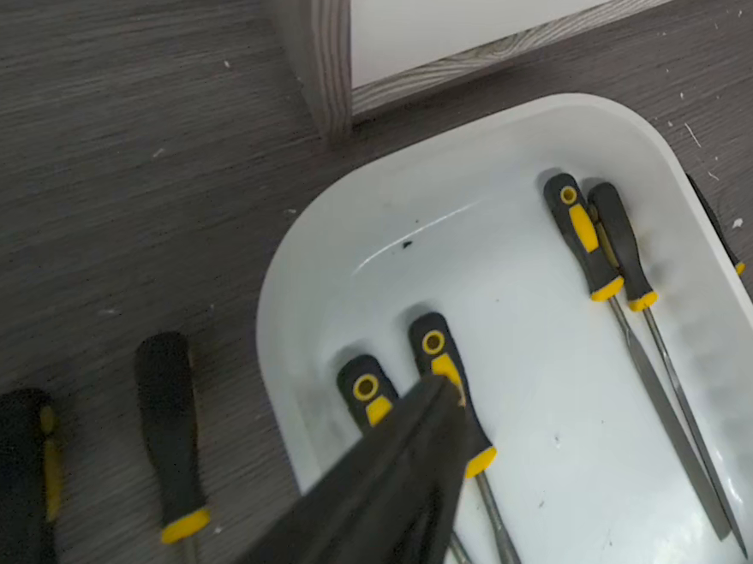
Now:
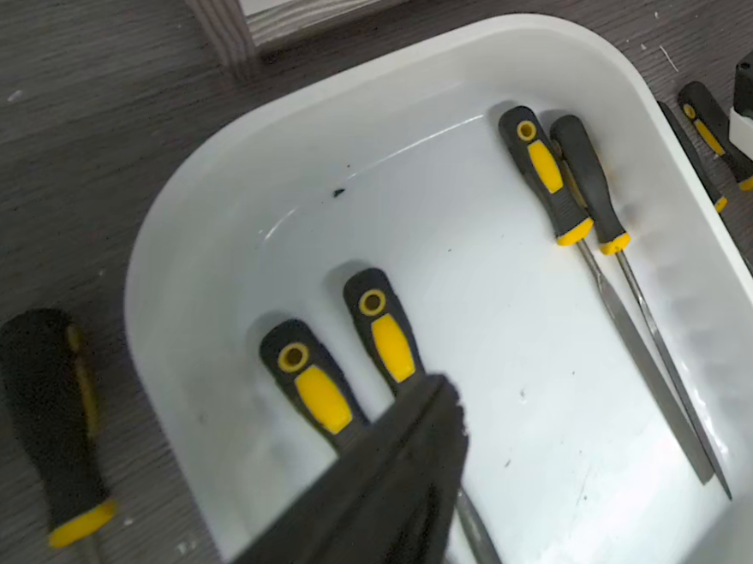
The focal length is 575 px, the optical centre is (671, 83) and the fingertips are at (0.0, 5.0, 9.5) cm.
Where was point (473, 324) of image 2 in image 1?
[517, 369]
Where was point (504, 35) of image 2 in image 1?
[554, 111]
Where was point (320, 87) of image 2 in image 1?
[406, 153]
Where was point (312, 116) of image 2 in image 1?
[394, 177]
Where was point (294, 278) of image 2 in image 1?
[369, 317]
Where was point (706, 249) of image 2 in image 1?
[726, 307]
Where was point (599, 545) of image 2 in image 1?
out of view
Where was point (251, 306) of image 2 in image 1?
[333, 340]
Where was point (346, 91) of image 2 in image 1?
[424, 156]
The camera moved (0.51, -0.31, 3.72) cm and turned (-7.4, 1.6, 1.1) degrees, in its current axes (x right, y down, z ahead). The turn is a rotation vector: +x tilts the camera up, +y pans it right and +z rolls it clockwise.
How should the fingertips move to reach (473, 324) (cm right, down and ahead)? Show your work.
Same point in image 1: (517, 369)
Lens distortion: small
Corrected for the turn = (517, 369) rotated by (7.4, -1.6, -1.1) degrees = (513, 286)
Parallax in x = 513 - 473 = 40 px
Pixels from centre = 513 - 671 = -158 px
Depth = (focal length * move right - pixels from centre * move ahead) / parallax = (575 * 0.51 - (-158) * 3.72) / 40 = (293.25 - (-587.76)) / 40 = 881.01 / 40 = 22.0 cm
Right of the camera: about -7.6 cm
Down from the camera: about 8.7 cm
From the fingertips = (right, down, depth) - fingertips = (-7.6, 8.7, 22.0) - (0.0, 5.0, 9.5) = (-7.6, 3.7, 12.5) cm
Would the fingertips close on that exact spot? no
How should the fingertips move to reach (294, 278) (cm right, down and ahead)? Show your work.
Same point in image 1: (369, 317)
Lens distortion: small
Corrected for the turn = (369, 317) rotated by (7.4, -1.6, -1.1) degrees = (366, 243)
Parallax in x = 366 - 294 = 72 px
Pixels from centre = 366 - 671 = -305 px
Depth = (focal length * move right - pixels from centre * move ahead) / parallax = (575 * 0.51 - (-305) * 3.72) / 72 = (293.25 - (-1134.6)) / 72 = 1427.85 / 72 = 19.8 cm
Right of the camera: about -13.1 cm
Down from the camera: about 6.3 cm
From the fingertips = (right, down, depth) - fingertips = (-13.1, 6.3, 19.8) - (0.0, 5.0, 9.5) = (-13.1, 1.3, 10.3) cm
Would the fingertips close on that exact spot? no
